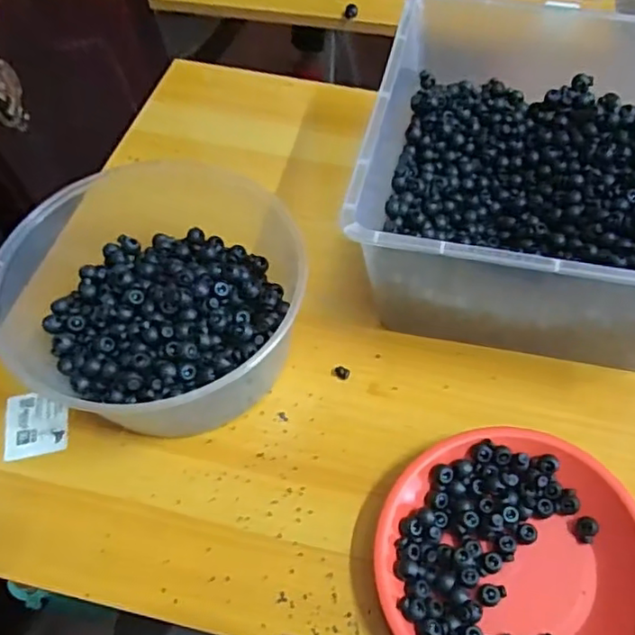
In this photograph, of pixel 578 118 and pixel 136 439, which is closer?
pixel 136 439

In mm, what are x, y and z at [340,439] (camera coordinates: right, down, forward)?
(20, 101, 482)

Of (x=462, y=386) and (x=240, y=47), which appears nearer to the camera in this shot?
(x=462, y=386)

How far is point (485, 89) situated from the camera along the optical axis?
586 millimetres

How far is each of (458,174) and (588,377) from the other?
22.5 centimetres

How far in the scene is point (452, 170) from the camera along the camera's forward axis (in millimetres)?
576

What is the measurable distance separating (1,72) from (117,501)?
0.431 meters

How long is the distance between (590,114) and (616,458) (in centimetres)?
31.3

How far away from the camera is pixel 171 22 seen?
1.507 metres

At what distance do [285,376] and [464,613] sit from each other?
240 millimetres

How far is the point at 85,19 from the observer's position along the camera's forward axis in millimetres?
740

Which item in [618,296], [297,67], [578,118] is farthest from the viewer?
[297,67]

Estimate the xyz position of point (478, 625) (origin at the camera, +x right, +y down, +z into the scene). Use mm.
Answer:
(112, 214, 383)

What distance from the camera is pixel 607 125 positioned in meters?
0.539

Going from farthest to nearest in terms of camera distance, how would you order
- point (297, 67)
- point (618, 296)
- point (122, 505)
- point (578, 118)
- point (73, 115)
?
1. point (297, 67)
2. point (73, 115)
3. point (578, 118)
4. point (122, 505)
5. point (618, 296)

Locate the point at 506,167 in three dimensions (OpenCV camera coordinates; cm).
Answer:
(18.3, -14.1, 57.8)

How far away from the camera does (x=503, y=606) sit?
0.388m

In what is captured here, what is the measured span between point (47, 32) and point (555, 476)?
66.0cm

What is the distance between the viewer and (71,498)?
0.474 m

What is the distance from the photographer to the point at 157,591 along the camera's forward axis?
427 millimetres

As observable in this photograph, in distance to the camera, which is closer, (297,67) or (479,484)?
(479,484)

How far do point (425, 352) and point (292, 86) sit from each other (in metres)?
0.381

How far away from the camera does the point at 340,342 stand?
0.531 m
